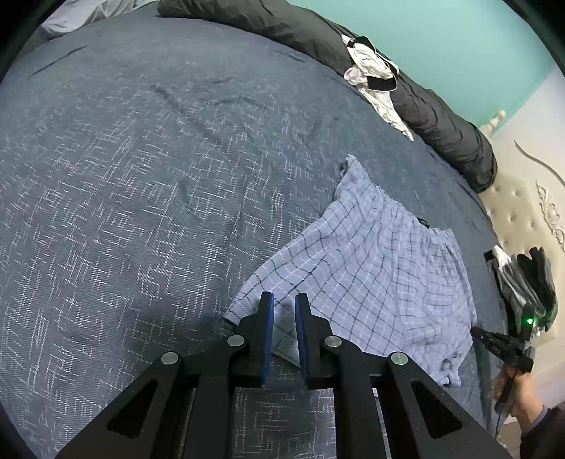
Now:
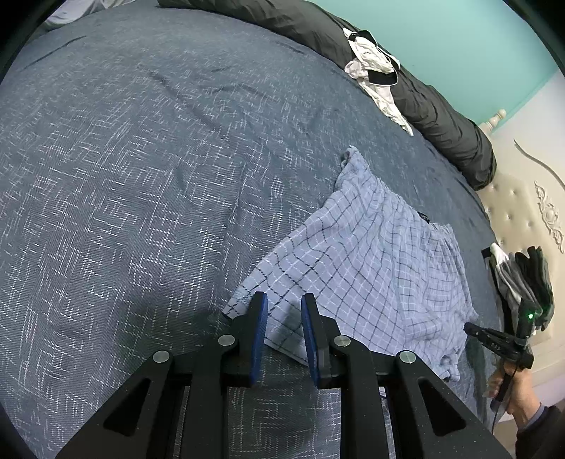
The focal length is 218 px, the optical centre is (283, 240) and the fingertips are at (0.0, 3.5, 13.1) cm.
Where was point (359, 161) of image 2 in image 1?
[358, 170]
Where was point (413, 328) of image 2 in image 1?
[412, 332]
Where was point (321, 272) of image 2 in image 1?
[319, 278]
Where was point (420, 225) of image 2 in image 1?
[419, 231]
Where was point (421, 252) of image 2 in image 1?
[420, 257]
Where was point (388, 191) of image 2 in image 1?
[387, 198]
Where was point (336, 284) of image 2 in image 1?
[331, 289]
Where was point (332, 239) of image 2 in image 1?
[330, 248]
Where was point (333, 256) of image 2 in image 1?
[330, 263]
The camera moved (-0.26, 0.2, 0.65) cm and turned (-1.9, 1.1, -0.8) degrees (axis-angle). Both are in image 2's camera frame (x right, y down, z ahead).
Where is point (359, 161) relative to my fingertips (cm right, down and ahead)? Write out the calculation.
Same point in image 1: (358, 170)
Lens distortion: small
With the camera's turn undone = (358, 170) rotated by (1.9, -1.1, 0.8) degrees = (355, 163)
Disparity in x = 355 - 359 = -4 px, too small to triangulate
Depth by eye ~ 23.0 cm
Right of the camera ~ 8.9 cm
Down from the camera ~ -9.1 cm
Offset = (right, down, depth) - fingertips = (8.9, -9.1, 23.0) - (0.0, 3.5, 13.1) = (8.9, -12.6, 9.9) cm
Between the fingers? no
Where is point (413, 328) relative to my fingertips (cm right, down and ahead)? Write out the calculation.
Same point in image 1: (412, 332)
Lens distortion: too large to triangulate
Depth by eye ~ 17.0 cm
Right of the camera ~ 12.5 cm
Down from the camera ~ 8.5 cm
Offset = (right, down, depth) - fingertips = (12.5, 8.5, 17.0) - (0.0, 3.5, 13.1) = (12.5, 5.0, 3.9) cm
Between the fingers? no
